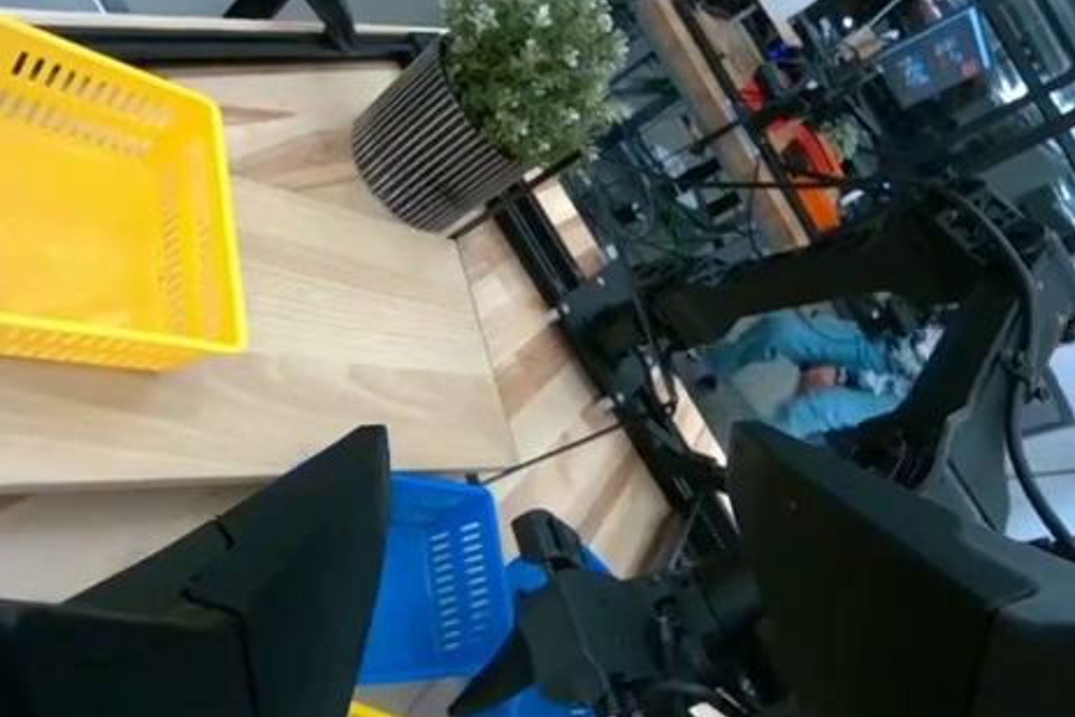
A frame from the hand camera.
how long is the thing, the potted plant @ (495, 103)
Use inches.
Around 9.3 in long.
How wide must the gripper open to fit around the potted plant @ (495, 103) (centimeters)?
Approximately 13.2 cm.
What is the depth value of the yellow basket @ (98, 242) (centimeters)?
38.2 cm.
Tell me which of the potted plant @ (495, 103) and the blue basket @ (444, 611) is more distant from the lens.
It would be the potted plant.
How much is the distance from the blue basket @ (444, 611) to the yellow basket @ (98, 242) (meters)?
0.307 m or so.
